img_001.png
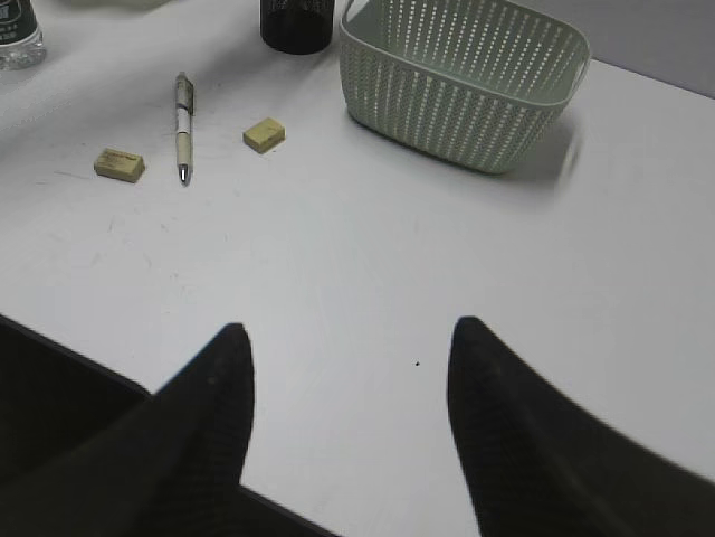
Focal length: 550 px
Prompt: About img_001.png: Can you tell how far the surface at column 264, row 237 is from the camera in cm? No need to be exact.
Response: about 42cm

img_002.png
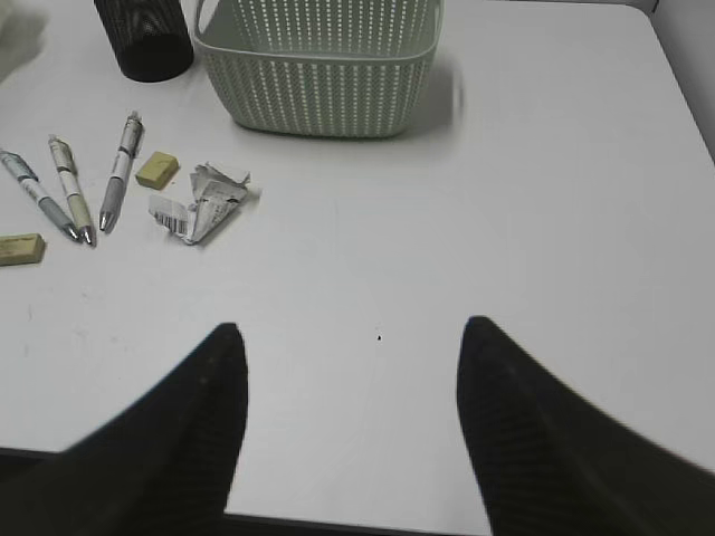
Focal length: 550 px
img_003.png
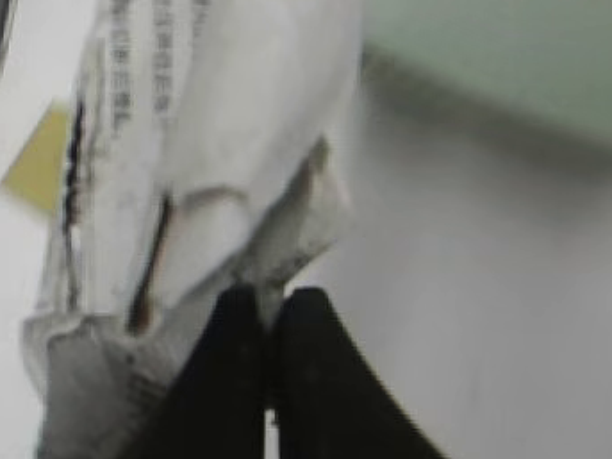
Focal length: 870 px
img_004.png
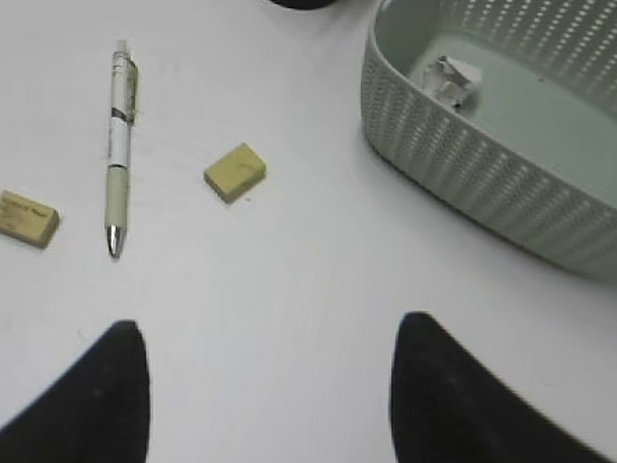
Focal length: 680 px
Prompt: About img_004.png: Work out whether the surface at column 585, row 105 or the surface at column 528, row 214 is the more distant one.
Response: the surface at column 585, row 105

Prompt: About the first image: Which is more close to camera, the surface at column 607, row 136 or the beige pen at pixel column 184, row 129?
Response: the beige pen at pixel column 184, row 129

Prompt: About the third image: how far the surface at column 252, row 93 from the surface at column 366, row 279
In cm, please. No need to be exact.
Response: about 19cm

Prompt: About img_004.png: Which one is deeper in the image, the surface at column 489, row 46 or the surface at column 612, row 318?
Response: the surface at column 489, row 46

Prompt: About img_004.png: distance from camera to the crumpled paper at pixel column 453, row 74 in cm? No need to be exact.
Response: about 42cm

